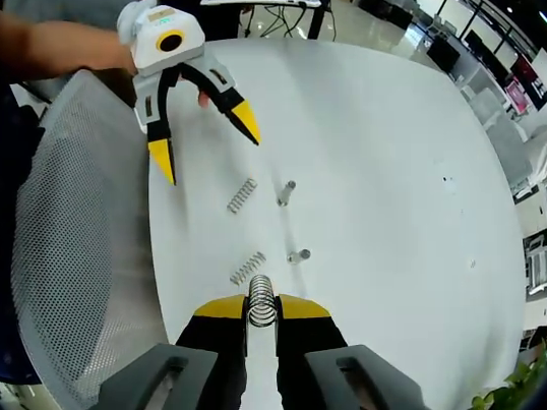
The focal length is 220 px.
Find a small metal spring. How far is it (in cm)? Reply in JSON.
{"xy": [249, 186], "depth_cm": 30.4}
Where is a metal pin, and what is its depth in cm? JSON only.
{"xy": [290, 186], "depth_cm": 25.2}
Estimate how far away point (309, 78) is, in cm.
40.8
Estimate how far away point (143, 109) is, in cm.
18.3
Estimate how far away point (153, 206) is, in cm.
28.6
